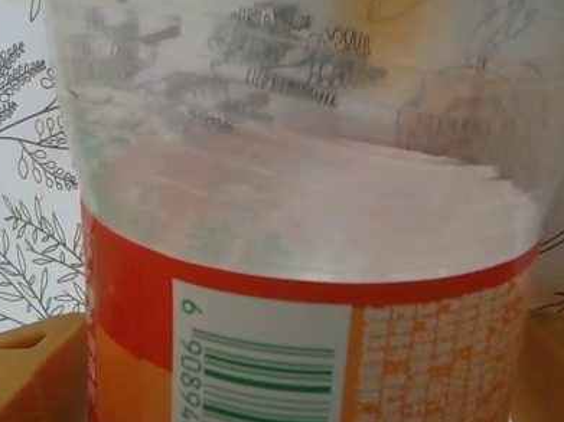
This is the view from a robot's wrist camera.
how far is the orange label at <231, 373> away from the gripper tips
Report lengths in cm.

3

